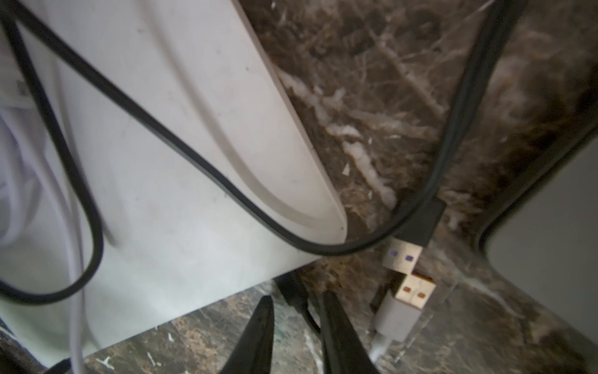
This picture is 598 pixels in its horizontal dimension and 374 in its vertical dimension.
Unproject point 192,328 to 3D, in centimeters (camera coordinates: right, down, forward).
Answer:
(-5.9, 7.4, 11.7)

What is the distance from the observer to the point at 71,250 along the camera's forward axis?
94 mm

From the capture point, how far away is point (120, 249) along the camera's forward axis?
3.61 inches

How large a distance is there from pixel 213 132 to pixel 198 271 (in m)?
0.055

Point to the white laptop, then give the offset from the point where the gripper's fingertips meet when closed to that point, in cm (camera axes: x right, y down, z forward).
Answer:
[168, 201], offset (-5.0, -4.5, -1.5)

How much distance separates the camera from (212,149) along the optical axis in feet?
0.234

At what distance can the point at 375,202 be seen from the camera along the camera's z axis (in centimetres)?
8.0

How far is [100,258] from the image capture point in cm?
9.2

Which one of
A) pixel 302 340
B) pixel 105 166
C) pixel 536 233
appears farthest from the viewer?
pixel 302 340

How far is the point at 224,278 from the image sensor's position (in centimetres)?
8.7

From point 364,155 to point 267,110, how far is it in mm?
37

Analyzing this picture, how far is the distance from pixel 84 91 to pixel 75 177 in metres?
0.032

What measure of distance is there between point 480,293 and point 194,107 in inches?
4.88

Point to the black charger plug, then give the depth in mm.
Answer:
(292, 286), 91 mm

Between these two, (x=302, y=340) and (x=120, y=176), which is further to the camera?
(x=302, y=340)

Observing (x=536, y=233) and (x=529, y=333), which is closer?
(x=536, y=233)

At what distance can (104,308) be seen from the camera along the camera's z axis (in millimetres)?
105

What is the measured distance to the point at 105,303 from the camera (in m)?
0.104

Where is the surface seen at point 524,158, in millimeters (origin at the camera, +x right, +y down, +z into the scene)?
(73, -8, 68)
